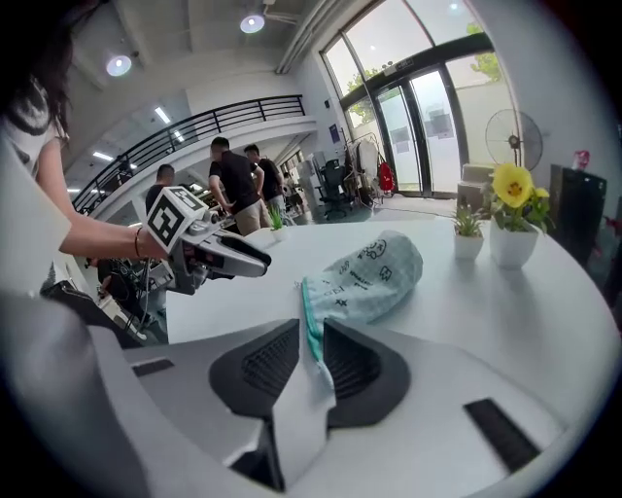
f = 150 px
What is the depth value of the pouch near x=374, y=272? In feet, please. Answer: 0.6 feet
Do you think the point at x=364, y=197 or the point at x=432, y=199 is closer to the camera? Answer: the point at x=432, y=199
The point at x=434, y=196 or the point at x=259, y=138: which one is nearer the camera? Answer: the point at x=434, y=196
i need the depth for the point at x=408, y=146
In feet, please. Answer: 7.4 feet
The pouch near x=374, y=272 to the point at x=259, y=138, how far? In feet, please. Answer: 14.6 feet
